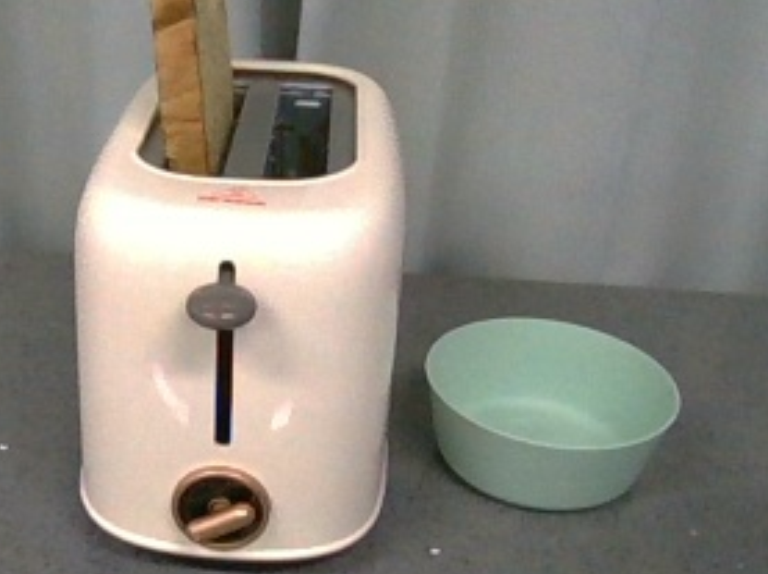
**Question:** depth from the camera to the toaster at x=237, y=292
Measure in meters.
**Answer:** About 0.384 m.

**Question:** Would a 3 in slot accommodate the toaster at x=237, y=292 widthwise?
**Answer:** No

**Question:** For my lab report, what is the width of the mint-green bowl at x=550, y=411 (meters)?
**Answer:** Somewhere near 0.114 m.

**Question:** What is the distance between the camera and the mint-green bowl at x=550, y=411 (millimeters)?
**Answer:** It's 581 mm away.

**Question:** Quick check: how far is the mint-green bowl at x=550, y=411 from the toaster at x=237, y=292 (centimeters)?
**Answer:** Looks like 26.2 cm.

